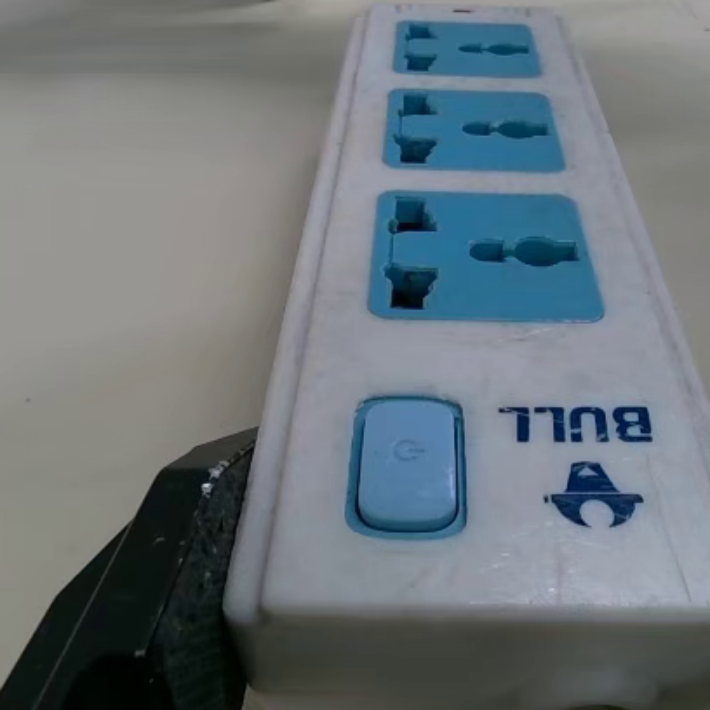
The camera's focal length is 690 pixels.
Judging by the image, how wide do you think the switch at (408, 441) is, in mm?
11 millimetres
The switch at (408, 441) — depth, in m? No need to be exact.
0.08 metres
